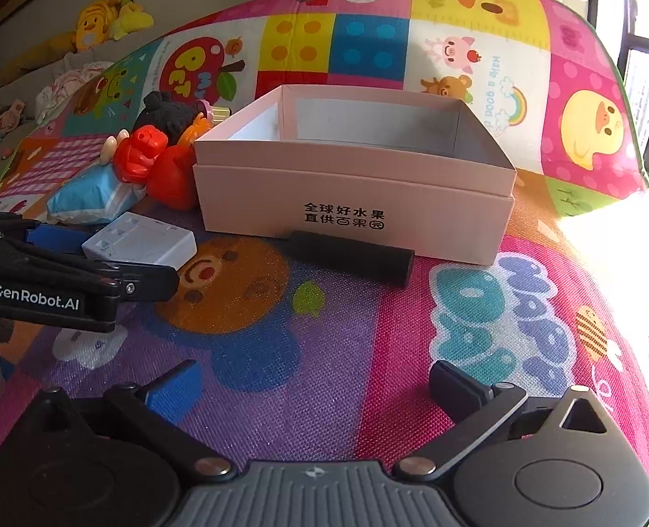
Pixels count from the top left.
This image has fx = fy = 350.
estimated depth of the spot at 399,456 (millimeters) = 121
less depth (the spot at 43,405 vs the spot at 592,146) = spot at 43,405
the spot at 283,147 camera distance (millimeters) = 189
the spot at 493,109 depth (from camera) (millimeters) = 385
